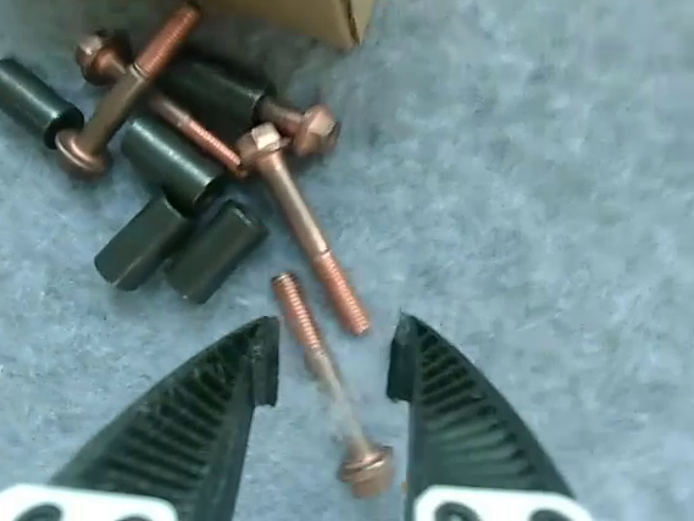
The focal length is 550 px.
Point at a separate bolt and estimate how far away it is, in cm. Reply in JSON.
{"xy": [261, 145], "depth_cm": 17.4}
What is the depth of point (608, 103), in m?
0.17
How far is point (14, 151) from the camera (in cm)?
20.7
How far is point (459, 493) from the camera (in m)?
0.07
